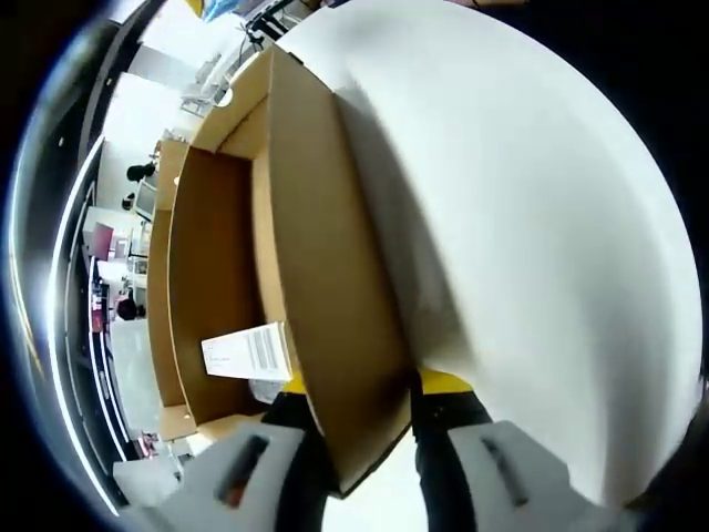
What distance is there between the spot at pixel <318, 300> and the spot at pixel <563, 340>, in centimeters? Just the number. 12.8
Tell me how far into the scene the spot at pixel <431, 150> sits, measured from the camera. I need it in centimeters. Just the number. 14.0
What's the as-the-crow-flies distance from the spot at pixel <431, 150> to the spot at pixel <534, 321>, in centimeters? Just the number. 12.5
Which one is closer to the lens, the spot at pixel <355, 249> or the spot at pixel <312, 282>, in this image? spot at pixel <312, 282>
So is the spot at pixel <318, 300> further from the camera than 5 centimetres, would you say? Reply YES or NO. YES.
